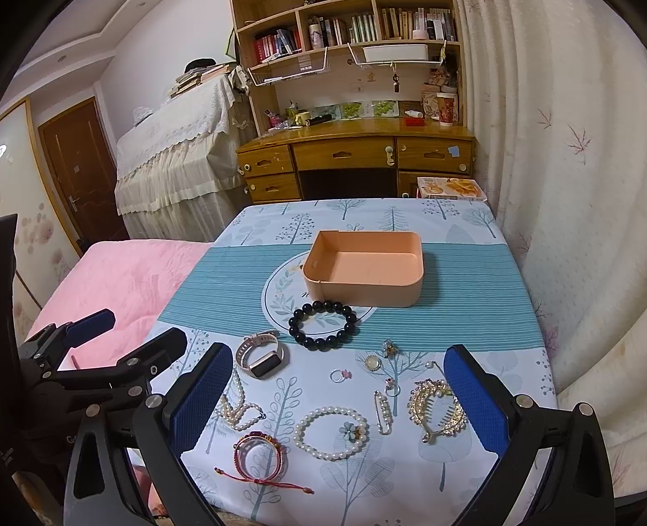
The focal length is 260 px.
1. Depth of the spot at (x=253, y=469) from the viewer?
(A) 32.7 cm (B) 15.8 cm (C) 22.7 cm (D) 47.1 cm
C
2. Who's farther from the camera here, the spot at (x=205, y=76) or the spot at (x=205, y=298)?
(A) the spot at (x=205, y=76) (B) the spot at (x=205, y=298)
A
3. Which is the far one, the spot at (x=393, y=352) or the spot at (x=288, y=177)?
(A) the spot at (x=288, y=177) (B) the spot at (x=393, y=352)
A
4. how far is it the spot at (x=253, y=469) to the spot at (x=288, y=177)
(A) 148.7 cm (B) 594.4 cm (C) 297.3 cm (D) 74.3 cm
A
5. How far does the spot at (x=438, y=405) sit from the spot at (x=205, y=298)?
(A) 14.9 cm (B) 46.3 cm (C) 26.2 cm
B
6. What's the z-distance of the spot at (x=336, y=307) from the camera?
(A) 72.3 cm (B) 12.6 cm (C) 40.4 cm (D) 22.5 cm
C
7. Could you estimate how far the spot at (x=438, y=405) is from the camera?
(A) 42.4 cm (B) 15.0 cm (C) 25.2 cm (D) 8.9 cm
C
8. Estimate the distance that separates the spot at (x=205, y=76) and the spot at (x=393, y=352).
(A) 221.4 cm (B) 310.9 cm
A
